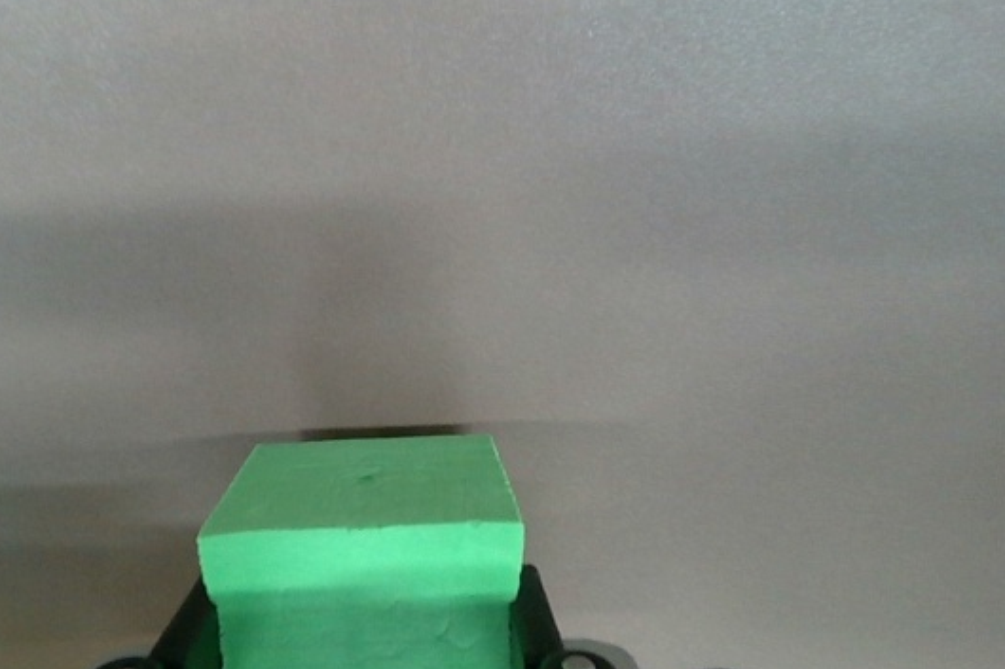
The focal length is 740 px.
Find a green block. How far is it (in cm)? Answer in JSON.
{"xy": [361, 560], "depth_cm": 13.3}
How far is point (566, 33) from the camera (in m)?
0.18
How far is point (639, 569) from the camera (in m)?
0.22
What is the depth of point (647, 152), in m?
0.18
